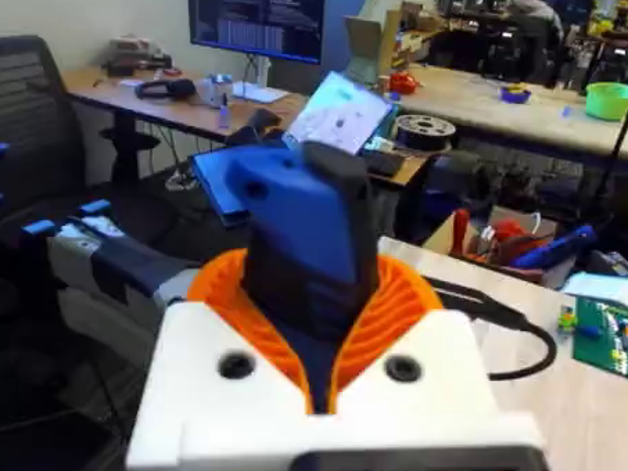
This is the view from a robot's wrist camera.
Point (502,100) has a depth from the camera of 96.3 inches.
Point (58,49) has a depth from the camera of 88.4 inches.
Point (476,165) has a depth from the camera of 118.7 inches.
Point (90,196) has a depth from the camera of 76.3 inches.
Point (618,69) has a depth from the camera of 99.0 inches.
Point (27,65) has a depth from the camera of 69.8 inches.
